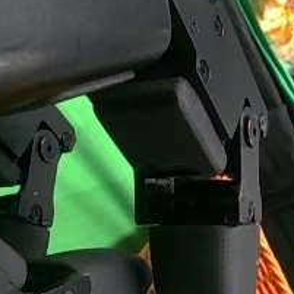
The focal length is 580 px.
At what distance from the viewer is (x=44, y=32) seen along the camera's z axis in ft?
0.25

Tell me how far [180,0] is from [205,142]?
0.03 m

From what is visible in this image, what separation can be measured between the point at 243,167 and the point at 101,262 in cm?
3.8

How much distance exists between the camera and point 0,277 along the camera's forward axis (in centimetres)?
9.7

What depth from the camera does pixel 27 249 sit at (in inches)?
5.27

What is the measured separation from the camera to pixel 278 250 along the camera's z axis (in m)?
0.92

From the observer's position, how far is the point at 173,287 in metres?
0.13

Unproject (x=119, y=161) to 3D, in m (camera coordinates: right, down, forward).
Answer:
(-0.022, 0.013, 0.481)

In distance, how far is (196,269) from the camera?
12.7 centimetres

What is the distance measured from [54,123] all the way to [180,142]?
0.04 meters

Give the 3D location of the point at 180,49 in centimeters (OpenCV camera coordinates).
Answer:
(0.7, -1.9, 11.7)

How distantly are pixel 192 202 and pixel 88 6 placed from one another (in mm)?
61

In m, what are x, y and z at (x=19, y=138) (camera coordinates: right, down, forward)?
(-0.030, -0.002, 0.142)

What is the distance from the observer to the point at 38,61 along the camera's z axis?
75mm

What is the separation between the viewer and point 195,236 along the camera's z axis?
0.13 meters

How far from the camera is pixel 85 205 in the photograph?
40.5 cm

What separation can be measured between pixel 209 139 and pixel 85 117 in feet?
1.14
